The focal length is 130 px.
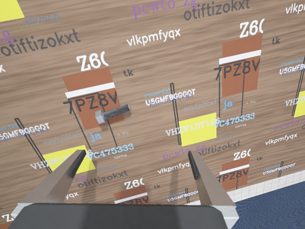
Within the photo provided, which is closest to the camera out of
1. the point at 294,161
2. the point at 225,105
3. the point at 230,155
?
the point at 225,105

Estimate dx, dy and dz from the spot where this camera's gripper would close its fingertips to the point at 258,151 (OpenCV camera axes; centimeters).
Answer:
(16.3, 1.9, 7.1)

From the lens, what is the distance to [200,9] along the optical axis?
0.118m

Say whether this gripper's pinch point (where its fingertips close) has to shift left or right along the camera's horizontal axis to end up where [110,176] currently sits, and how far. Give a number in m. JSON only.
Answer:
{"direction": "left", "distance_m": 0.038}

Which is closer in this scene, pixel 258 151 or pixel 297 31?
pixel 297 31

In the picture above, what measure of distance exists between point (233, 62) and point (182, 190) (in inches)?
7.02

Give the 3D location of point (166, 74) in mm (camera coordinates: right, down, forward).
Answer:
(14, -40, 134)

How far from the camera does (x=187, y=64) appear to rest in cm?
13.3

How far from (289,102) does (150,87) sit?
0.176m

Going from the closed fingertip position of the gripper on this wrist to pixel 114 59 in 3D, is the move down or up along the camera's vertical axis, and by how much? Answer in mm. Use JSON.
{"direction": "up", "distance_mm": 83}

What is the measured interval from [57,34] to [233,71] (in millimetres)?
168

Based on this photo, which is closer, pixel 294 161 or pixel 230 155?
pixel 230 155

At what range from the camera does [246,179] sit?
0.208 metres

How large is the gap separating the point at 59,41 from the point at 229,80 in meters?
0.166

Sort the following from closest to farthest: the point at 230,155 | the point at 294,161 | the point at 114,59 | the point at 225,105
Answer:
the point at 114,59 < the point at 225,105 < the point at 230,155 < the point at 294,161

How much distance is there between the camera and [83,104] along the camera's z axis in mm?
133

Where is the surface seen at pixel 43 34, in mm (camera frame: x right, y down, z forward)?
(-88, -64, 109)

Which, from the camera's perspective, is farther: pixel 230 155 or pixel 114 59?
pixel 230 155

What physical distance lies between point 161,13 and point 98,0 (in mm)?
51

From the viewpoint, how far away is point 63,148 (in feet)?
0.480

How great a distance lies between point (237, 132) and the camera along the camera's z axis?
173mm

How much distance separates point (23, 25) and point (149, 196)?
225 mm

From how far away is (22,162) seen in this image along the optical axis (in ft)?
0.475

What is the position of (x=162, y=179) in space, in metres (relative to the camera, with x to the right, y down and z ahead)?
(0.013, 0.089, 0.184)

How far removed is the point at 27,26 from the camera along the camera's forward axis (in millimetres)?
105

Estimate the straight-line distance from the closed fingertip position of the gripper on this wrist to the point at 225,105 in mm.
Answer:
113

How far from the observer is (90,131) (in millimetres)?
143
